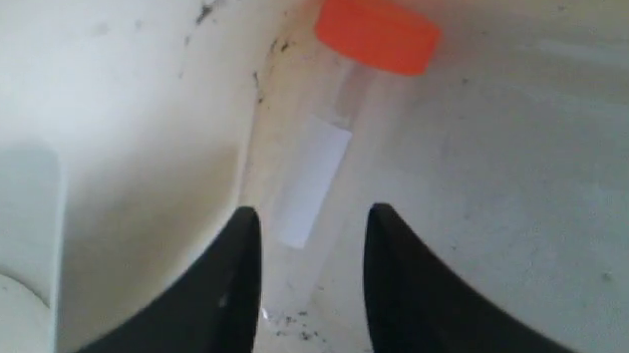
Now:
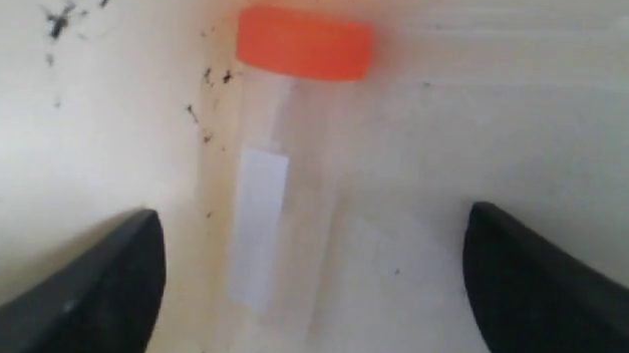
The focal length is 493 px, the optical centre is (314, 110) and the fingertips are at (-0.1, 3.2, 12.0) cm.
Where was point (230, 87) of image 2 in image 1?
[285, 56]
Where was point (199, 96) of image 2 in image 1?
[263, 64]
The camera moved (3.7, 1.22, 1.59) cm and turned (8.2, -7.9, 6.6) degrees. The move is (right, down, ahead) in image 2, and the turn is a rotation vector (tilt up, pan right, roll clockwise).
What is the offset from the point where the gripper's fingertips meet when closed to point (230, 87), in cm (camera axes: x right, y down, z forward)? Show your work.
Match in image 1: (285, 56)
Lens distortion: small
With the camera's turn undone = (285, 56) rotated by (-8.2, 7.9, -6.6) degrees = (351, 126)
Disparity in x = 351 − 230 = 121 px
Pixels from centre = 351 − 314 = 37 px
Depth = (focal length × move right − pixels from centre × move ahead) / disparity = (493 × 3.7 − 37 × 1.59) / 121 = (1824.1 − 58.83) / 121 = 1765.27 / 121 = 14.6 cm
Right of the camera = (x − centre x) × depth / focal length = (230 − 314) × 14.6 / 493 = -2.5 cm
Down from the camera = (y − centre y) × depth / focal length = (87 − 110) × 14.6 / 493 = -0.7 cm
Offset = (right, down, depth) − fingertips = (-2.5, -0.7, 14.6) − (-0.1, 3.2, 12.0) = (-2.4, -3.9, 2.6) cm
Between the fingers? no
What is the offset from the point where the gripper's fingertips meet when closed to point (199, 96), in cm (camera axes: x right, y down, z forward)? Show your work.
Match in image 1: (263, 64)
Lens distortion: small
With the camera's turn undone = (263, 64) rotated by (-8.2, 7.9, -6.6) degrees = (330, 137)
Disparity in x = 330 − 199 = 131 px
Pixels from centre = 330 − 314 = 16 px
Depth = (focal length × move right − pixels from centre × move ahead) / disparity = (493 × 3.7 − 16 × 1.59) / 131 = (1824.1 − 25.44) / 131 = 1798.66 / 131 = 13.7 cm
Right of the camera = (x − centre x) × depth / focal length = (199 − 314) × 13.7 / 493 = -3.2 cm
Down from the camera = (y − centre y) × depth / focal length = (96 − 110) × 13.7 / 493 = -0.4 cm
Offset = (right, down, depth) − fingertips = (-3.2, -0.4, 13.7) − (-0.1, 3.2, 12.0) = (-3.1, -3.6, 1.7) cm
Between the fingers? no
